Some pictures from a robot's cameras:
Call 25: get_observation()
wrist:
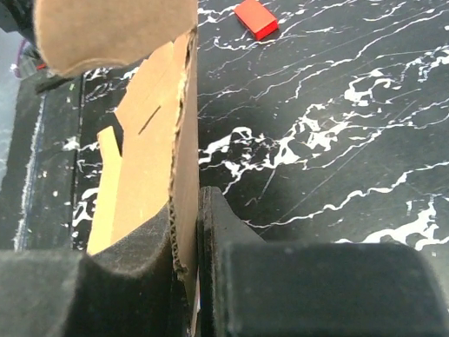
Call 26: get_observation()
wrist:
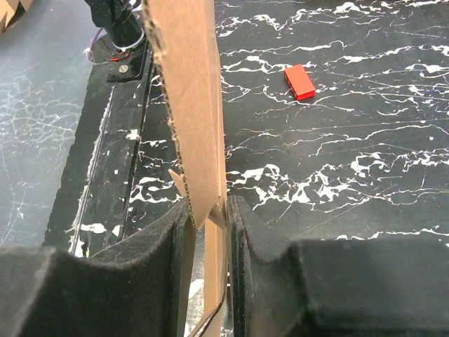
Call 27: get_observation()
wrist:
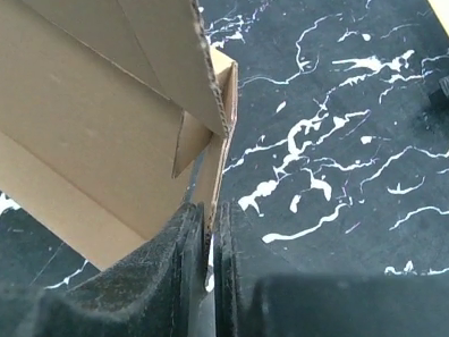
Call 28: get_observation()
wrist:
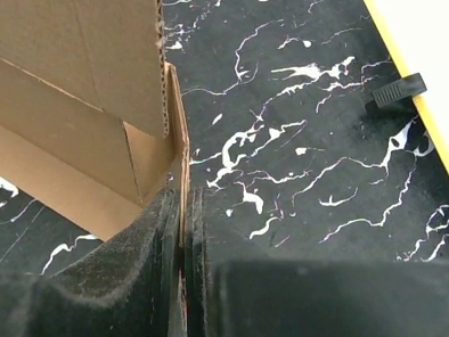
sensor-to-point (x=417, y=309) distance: 3.8 cm
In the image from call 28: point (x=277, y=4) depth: 34.8 cm
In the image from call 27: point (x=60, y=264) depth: 24.2 cm
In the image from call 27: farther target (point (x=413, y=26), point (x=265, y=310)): point (x=413, y=26)
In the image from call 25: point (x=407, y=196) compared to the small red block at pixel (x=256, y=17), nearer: point (x=407, y=196)
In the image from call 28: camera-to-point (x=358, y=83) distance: 32.4 cm
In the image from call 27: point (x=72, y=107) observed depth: 18.5 cm
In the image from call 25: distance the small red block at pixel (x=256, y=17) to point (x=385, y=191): 23.9 cm
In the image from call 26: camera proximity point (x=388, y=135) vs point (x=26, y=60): point (x=388, y=135)
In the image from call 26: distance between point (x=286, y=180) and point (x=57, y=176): 36.2 cm
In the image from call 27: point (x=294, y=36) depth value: 32.6 cm
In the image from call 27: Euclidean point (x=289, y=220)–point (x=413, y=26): 19.2 cm
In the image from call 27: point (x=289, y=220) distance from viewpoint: 26.1 cm
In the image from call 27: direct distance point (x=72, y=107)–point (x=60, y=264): 9.9 cm
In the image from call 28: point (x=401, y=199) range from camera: 29.0 cm
